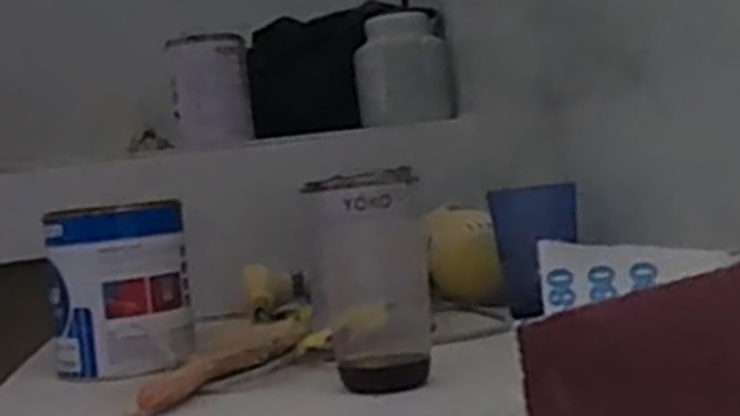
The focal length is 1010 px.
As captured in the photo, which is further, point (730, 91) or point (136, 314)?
point (136, 314)

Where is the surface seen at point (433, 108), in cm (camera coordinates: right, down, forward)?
(7.3, -11.5, 116.4)

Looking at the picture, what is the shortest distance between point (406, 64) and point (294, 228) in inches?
9.18

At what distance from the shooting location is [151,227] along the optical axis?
765 millimetres

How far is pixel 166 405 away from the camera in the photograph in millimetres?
589

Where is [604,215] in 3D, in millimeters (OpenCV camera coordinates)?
(192, 6, 842)

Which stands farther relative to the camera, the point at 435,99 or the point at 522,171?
the point at 435,99

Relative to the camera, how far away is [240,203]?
103.8 centimetres

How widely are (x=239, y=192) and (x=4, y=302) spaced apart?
323 millimetres

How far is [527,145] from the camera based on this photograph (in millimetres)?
997

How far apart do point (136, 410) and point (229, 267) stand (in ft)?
1.471

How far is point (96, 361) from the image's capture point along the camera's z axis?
27.94 inches

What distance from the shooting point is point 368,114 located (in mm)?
1157

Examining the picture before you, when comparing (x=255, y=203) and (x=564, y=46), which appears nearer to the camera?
(x=564, y=46)

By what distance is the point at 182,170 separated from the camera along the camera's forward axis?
101.5 cm

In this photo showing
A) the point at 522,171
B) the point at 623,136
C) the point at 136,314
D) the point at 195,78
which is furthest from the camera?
the point at 195,78

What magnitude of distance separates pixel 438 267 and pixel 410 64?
313 mm

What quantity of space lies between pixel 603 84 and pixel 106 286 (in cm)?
42.5

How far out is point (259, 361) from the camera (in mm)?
664

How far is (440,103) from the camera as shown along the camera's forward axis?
45.92 inches

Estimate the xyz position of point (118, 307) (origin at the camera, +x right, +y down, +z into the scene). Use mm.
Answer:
(-181, 72, 714)

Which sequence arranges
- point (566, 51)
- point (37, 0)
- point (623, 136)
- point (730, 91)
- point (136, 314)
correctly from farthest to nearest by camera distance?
point (37, 0)
point (566, 51)
point (623, 136)
point (136, 314)
point (730, 91)

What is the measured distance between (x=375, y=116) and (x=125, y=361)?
0.521m
